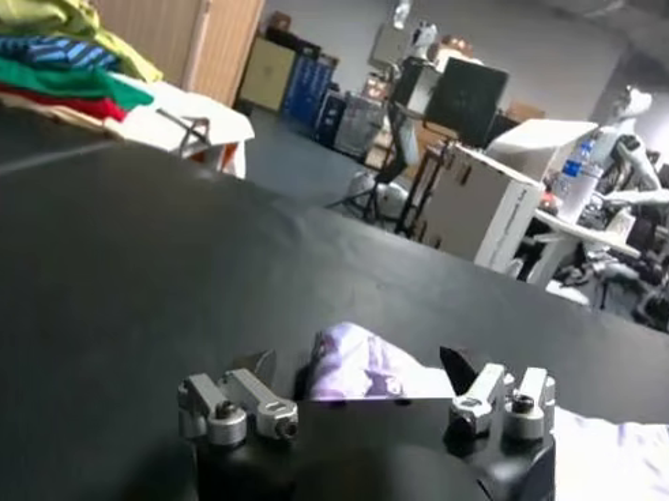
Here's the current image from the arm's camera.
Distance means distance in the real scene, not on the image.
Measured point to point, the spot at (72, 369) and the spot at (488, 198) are 133 cm apart.
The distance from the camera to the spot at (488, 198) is 138 cm.
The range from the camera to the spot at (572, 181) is 141 cm.
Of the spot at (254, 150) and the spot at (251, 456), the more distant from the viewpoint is the spot at (254, 150).
